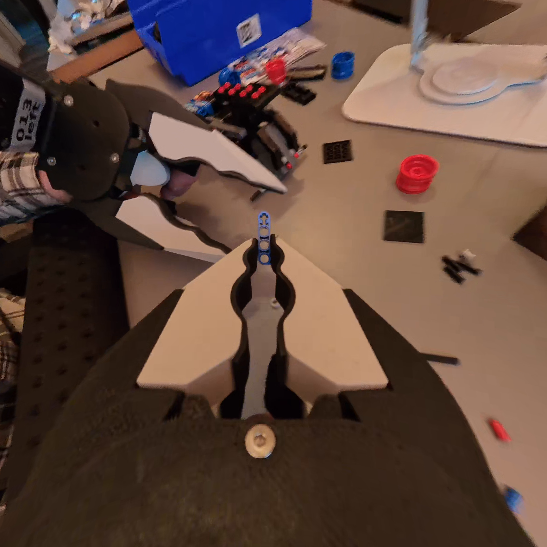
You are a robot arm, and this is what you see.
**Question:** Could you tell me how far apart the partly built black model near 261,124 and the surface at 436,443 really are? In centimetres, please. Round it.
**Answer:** ~27 cm

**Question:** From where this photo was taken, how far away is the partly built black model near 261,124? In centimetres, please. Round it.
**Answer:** ~25 cm

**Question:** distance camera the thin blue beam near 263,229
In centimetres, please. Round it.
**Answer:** ~15 cm

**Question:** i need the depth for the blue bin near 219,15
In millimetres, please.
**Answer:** ~375 mm

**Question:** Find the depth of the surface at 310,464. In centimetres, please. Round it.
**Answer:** ~5 cm

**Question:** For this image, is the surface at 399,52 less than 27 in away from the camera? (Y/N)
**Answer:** Y

